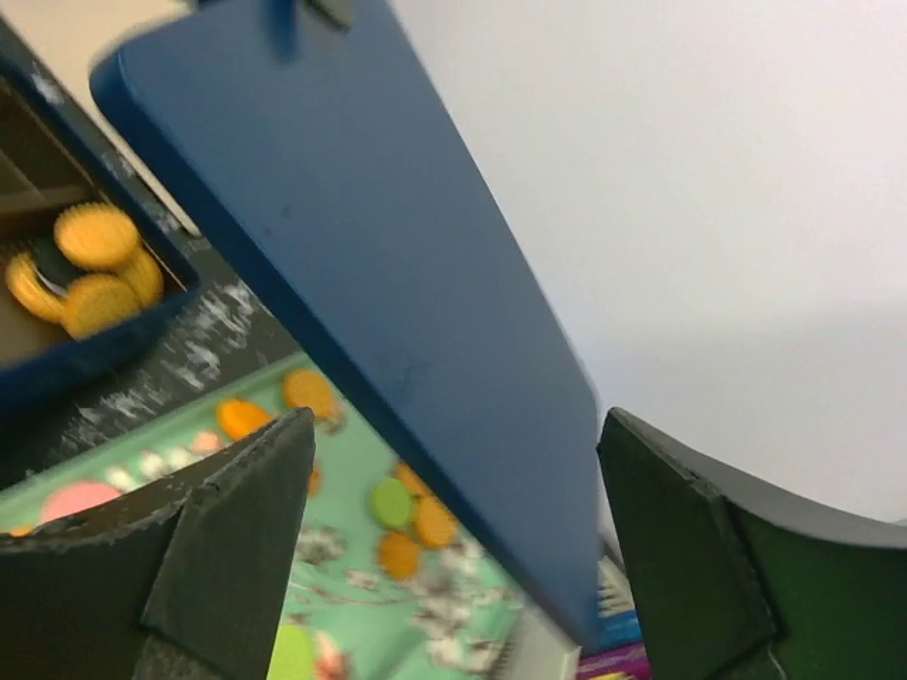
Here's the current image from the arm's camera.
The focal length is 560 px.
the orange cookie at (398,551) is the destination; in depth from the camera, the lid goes farther
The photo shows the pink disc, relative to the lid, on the left.
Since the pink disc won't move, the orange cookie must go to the left in the image to meet it.
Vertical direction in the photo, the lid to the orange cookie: down.
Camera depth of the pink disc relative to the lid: farther.
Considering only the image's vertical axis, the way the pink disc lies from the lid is down.
